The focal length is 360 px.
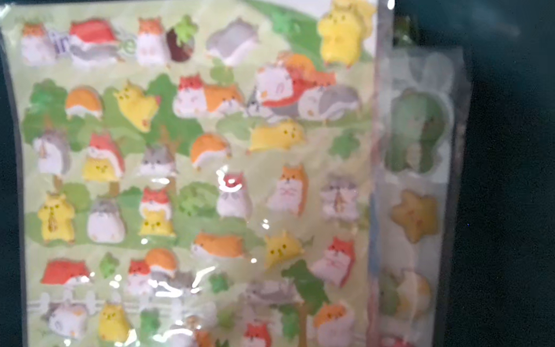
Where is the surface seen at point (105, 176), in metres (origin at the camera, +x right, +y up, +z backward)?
(-0.049, -0.001, -0.104)

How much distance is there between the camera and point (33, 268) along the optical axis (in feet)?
0.364

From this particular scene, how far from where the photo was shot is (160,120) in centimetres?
10.0

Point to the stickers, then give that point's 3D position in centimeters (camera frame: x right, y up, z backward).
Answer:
(196, 181), at (-2.2, -0.2, -9.9)

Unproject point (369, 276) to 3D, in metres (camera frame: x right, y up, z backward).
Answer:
(0.024, -0.025, -0.094)

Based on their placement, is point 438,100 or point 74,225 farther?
point 74,225

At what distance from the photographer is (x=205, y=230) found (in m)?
0.100

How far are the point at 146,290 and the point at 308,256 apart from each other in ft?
0.157

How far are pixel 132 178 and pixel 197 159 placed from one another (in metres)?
0.020

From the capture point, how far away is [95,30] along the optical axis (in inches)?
3.95

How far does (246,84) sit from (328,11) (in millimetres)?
26

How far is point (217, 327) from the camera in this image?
0.100 metres

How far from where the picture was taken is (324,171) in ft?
0.307

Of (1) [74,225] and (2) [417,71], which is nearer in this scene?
(2) [417,71]

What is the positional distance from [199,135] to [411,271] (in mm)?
66

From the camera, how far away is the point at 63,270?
109 millimetres

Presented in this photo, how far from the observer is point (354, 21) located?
0.087 m
